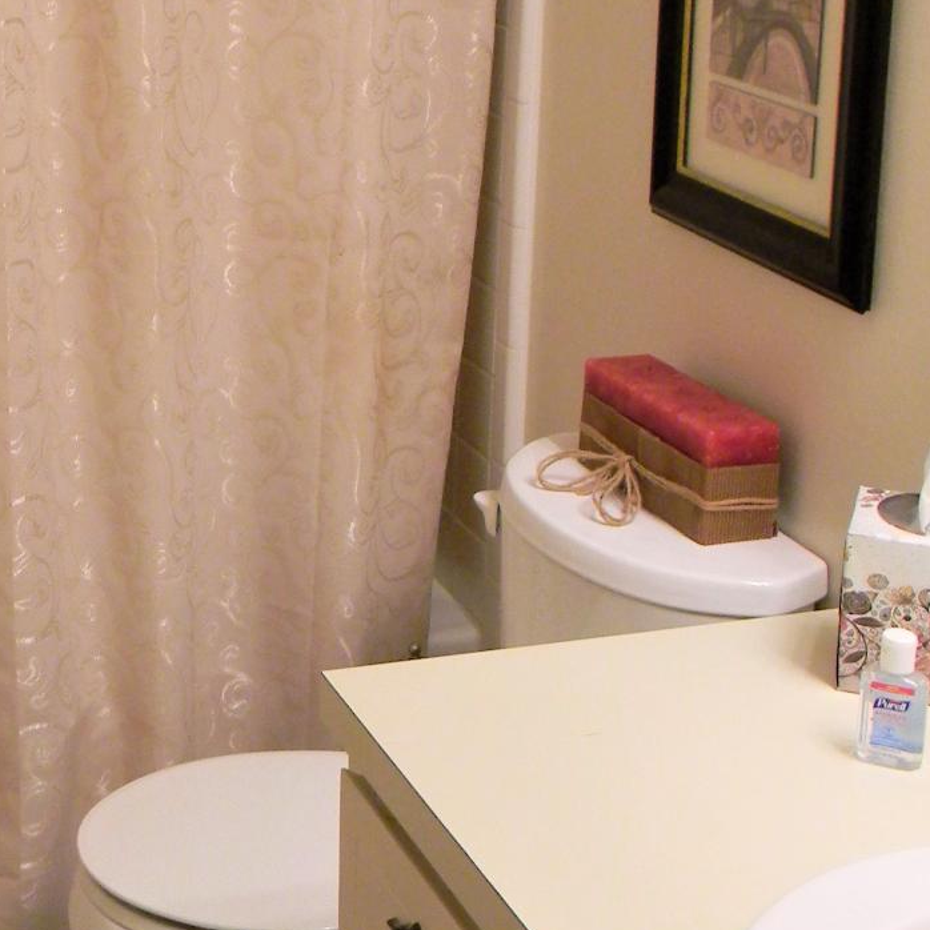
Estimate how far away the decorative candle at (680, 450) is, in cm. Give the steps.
Opposite edges: (581, 403), (779, 505)
True size ≈ 22.1 cm
Apparent size = √((779 - 581)² + (505 - 403)²) = 223 px
Focal length ≈ 2150 px
Depth = focal length · true size / apparent size = 2150 · 22.1 / 223 = 213.1 cm
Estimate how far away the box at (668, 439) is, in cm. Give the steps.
Opposite edges: (581, 401), (778, 506)
True size ≈ 22.2 cm
Apparent size = √((778 - 581)² + (506 - 401)²) = 223 px
Depth = focal length · true size / apparent size = 2150 · 22.2 / 223 = 214.0 cm
